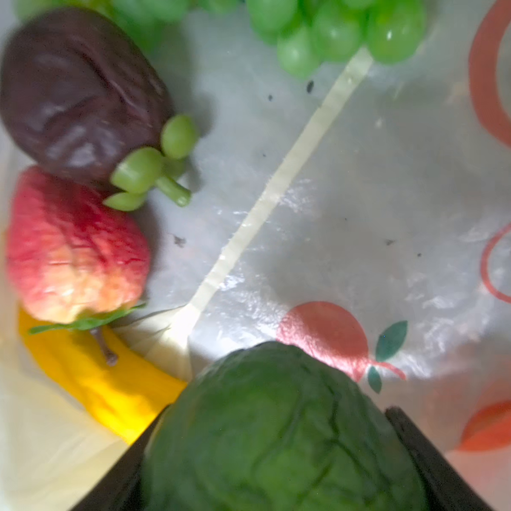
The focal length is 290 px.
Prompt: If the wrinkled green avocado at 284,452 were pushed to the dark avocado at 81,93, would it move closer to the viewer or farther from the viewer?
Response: farther

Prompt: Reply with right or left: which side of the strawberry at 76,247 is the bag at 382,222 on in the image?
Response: right

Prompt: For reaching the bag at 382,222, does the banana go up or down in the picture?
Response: up

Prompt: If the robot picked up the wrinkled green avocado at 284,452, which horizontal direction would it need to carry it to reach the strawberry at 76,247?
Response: left

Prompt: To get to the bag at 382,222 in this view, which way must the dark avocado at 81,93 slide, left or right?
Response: right

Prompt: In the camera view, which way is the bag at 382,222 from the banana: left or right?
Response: right

